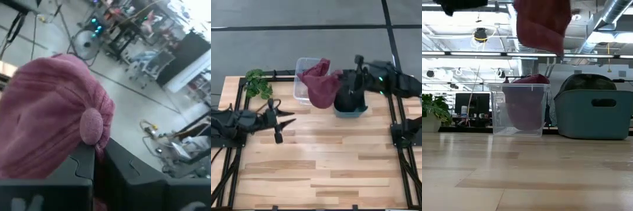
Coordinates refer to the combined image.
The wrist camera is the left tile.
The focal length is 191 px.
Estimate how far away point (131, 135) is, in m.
2.849
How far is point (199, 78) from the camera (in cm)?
446.3
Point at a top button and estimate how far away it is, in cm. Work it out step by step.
Location: (90, 124)
Opposite edges: (80, 125), (103, 127)
Apparent size = √((103 - 80)² + (127 - 125)²) = 23 px
Actual size ≈ 1.1 cm
Distance from the camera = focal length × actual size / apparent size = 191 × 1.1 / 23 = 9.1 cm
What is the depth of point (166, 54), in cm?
436.4
